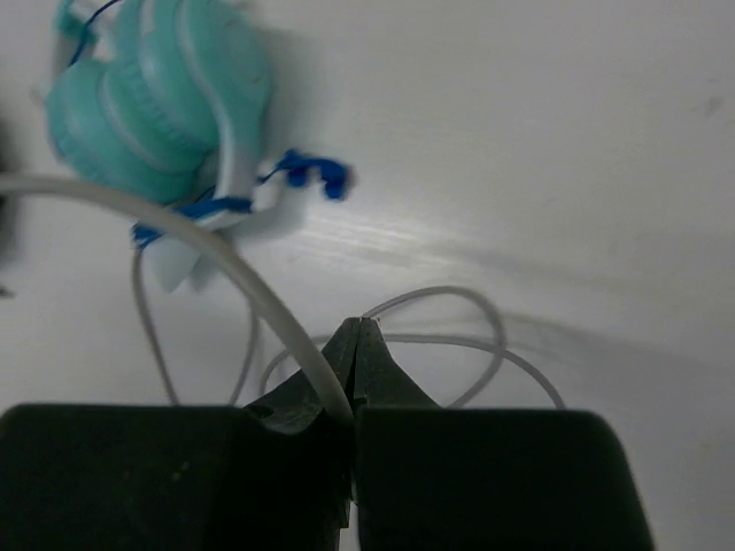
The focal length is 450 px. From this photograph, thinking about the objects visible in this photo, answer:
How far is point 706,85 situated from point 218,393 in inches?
12.73

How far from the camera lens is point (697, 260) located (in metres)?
0.211

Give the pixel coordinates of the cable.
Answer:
[247, 287]

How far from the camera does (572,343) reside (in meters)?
0.229

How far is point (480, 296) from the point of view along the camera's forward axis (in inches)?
9.60

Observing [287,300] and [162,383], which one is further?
[162,383]

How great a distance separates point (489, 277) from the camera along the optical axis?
0.242m

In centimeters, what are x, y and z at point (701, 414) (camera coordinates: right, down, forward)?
(15.3, 6.8, 21.1)

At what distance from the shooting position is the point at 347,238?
269 mm

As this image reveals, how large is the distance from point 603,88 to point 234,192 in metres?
0.199

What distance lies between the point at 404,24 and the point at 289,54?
0.075 m

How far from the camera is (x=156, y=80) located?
223mm

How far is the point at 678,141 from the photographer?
213 mm

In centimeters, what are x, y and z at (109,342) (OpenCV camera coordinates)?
(-19.9, 5.2, 33.2)

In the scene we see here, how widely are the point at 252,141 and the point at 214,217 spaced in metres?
0.048

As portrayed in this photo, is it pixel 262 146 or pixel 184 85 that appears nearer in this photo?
pixel 184 85

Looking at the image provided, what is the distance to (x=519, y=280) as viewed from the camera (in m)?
0.237

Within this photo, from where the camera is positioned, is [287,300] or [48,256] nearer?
[287,300]
